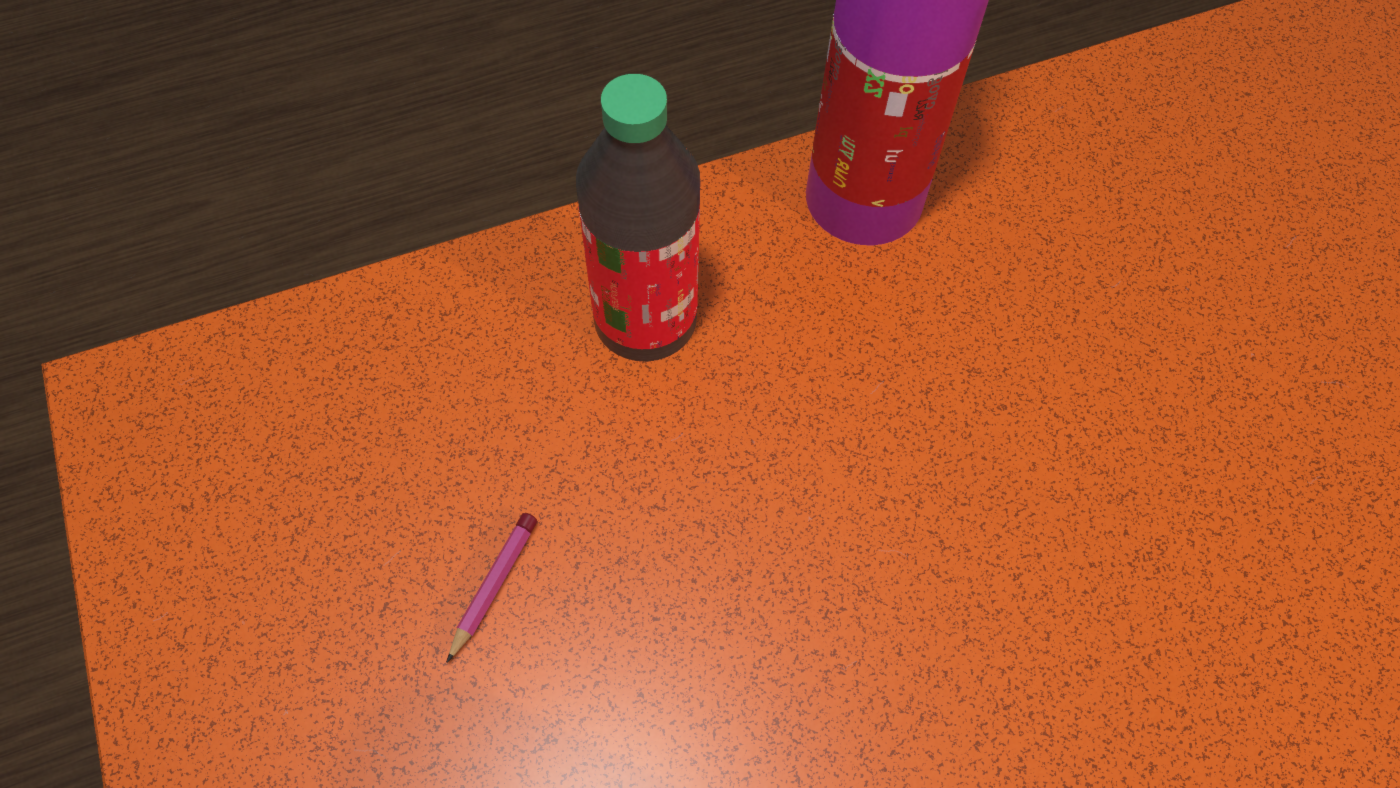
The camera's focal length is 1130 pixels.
<question>What's the range from the camera to the bottle at (640, 224), in millimeters?</question>
<answer>552</answer>
<question>The pencil at (492, 582) — depth, in millimeters?</question>
<answer>599</answer>
<question>From the camera, how far is the spot at pixel (598, 214), in millimeters?</question>
<answer>555</answer>
<question>Given the spot at pixel (977, 8) and the spot at pixel (152, 257), return the one closer to the camera.</question>
<answer>spot at pixel (977, 8)</answer>
<question>Work out which of the spot at pixel (872, 119) and the spot at pixel (627, 123) is closer to the camera.</question>
<answer>spot at pixel (627, 123)</answer>
